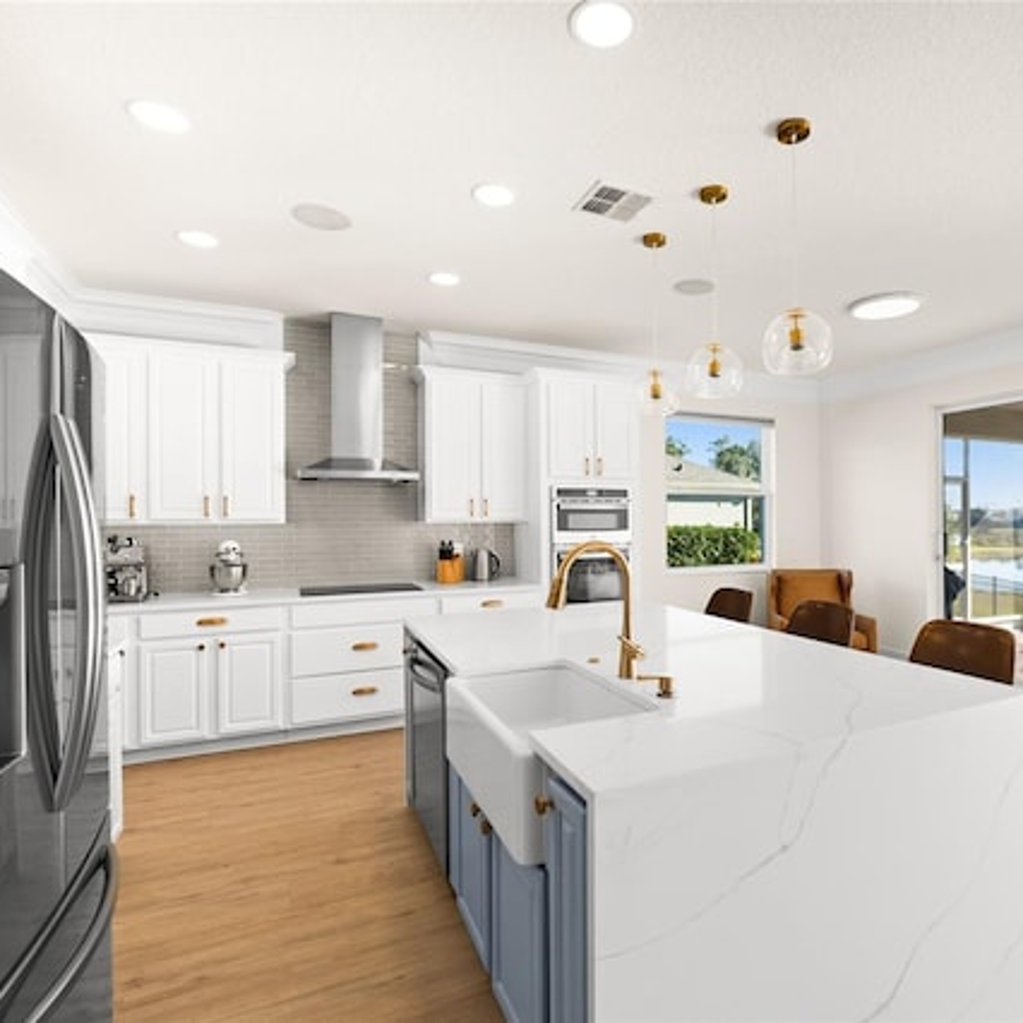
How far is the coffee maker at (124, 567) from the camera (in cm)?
393.4
